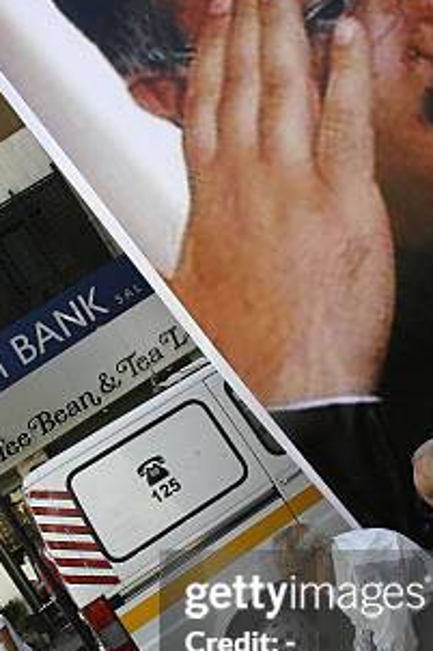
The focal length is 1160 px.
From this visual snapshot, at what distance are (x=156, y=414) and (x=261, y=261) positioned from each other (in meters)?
1.39

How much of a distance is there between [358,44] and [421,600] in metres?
3.80

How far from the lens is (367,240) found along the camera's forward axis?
7.13 meters

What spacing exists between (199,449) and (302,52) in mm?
2624

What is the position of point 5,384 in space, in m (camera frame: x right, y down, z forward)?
(-1.59, 0.45, 8.82)

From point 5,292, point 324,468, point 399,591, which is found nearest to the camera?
point 399,591

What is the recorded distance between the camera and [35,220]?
64.7 feet

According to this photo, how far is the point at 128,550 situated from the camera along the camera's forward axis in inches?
295

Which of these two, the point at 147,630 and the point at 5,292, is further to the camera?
the point at 5,292

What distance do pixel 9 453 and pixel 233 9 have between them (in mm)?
3978

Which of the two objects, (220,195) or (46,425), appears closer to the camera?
(220,195)

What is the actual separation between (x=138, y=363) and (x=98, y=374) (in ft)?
1.18

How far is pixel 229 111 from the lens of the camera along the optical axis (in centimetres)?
718

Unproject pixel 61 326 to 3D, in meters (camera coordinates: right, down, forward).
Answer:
(-1.18, 0.01, 8.93)

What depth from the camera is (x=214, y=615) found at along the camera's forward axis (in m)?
7.52

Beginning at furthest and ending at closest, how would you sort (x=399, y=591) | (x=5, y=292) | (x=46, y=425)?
(x=5, y=292) > (x=46, y=425) > (x=399, y=591)

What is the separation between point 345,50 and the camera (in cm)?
737

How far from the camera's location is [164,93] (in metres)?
7.21

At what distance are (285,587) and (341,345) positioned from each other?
157cm

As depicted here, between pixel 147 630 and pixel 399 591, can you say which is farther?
pixel 147 630

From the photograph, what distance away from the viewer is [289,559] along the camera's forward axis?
23.9 ft

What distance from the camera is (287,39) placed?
24.0ft

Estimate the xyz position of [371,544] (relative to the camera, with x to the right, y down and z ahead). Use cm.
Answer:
(68, 96, 500)
